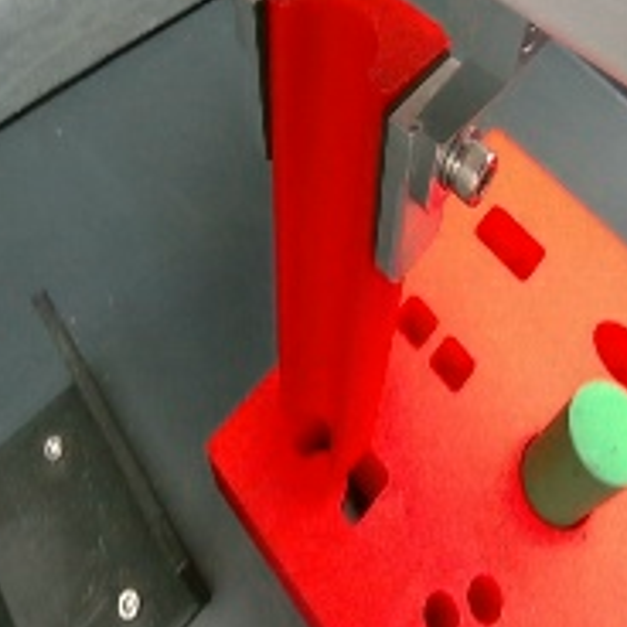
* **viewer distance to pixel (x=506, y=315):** 0.282 meters
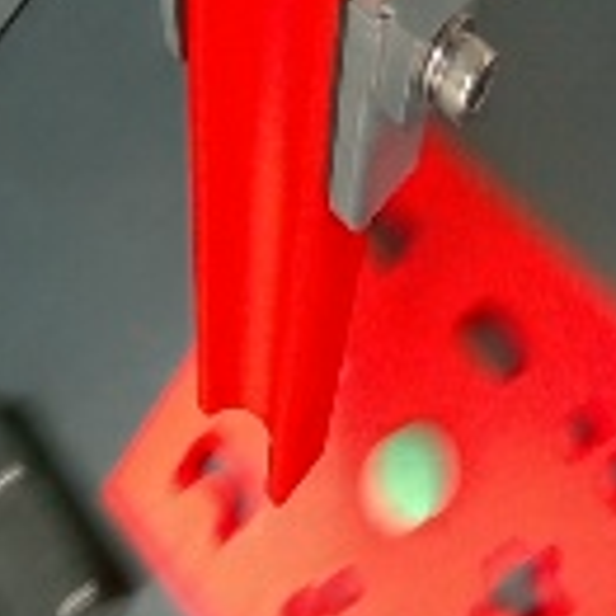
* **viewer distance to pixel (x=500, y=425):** 0.382 meters
